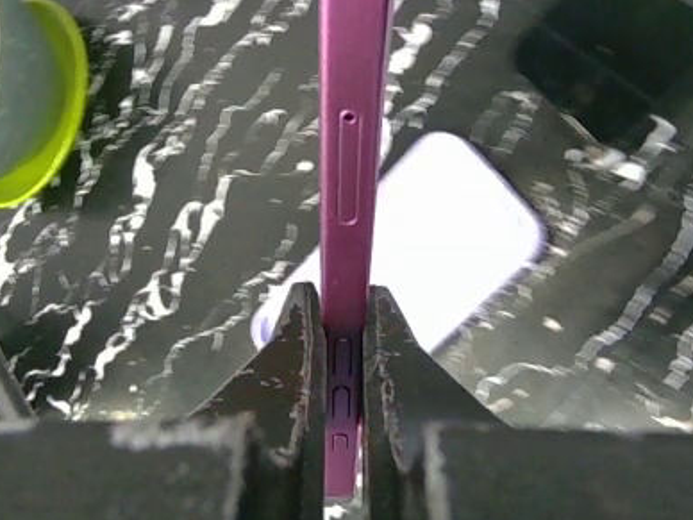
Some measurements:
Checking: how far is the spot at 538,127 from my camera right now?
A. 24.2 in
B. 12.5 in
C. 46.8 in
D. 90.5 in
B. 12.5 in

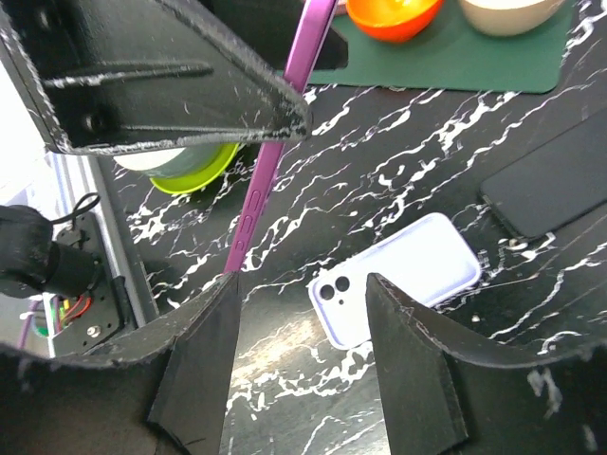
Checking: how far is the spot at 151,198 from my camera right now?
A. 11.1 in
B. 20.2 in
B. 20.2 in

